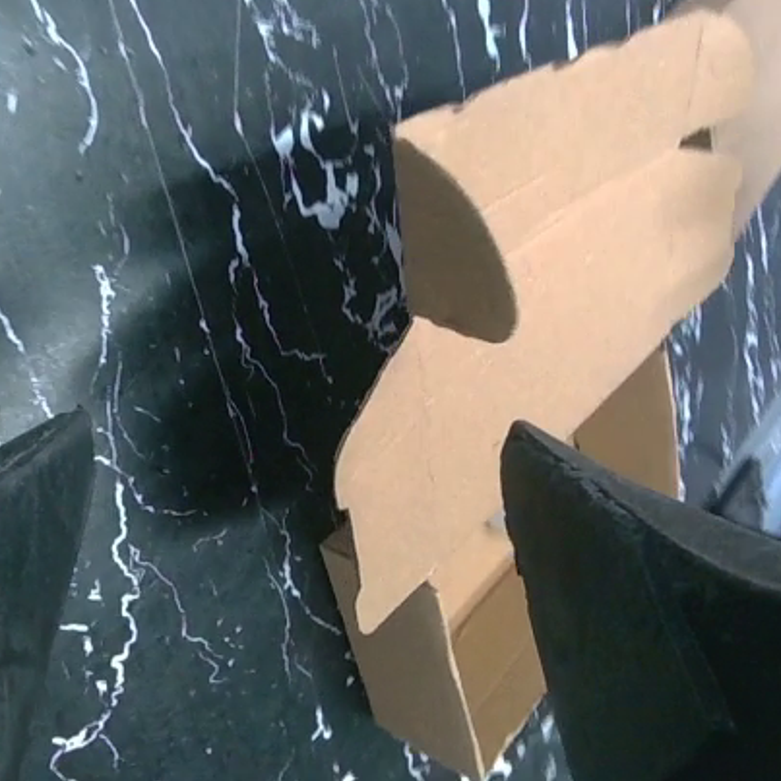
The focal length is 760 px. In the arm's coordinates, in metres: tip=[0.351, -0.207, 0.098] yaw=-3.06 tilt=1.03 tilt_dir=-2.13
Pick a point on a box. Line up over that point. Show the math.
Box: at (568, 210)
Spot straight below the gripper: (84, 384)
Offset right in the image ≈ 0.128 m
Offset up in the image ≈ 0.050 m
Image right, in the arm's axes = (cos(yaw), sin(yaw)) = (cos(-3.06), sin(-3.06)) = (-0.997, -0.082)
Image up, in the arm's axes = (-sin(yaw), cos(yaw)) = (0.082, -0.997)
Move = offset right × image right + offset up × image up = 0.128 × (-0.997, -0.082) + 0.050 × (0.082, -0.997) = (-0.124, -0.060) m
Goal = tip + move = (0.351, -0.207) + (-0.124, -0.060) = (0.227, -0.267) m
Length of the move = √((-0.124)² + (-0.060)²) = 0.138 m
Lined up already (within 0.02 m)? 0.138 ≥ 0.02, so no
